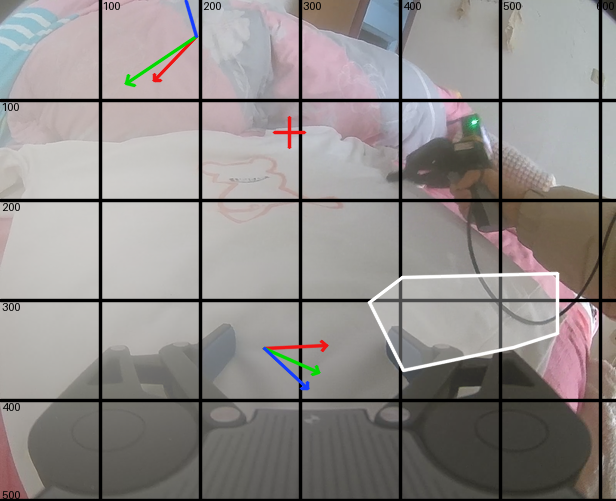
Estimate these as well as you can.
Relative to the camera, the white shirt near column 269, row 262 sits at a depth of 0.197 m.
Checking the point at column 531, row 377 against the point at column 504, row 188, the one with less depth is the point at column 531, row 377.
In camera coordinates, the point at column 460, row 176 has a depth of 0.334 m.
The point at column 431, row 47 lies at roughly 1.441 m from the camera.
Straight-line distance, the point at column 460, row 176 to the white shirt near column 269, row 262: 0.291 m.
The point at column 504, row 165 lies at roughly 0.485 m from the camera.
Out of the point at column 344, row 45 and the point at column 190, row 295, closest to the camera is the point at column 190, row 295.
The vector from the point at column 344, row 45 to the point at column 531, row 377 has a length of 0.601 m.
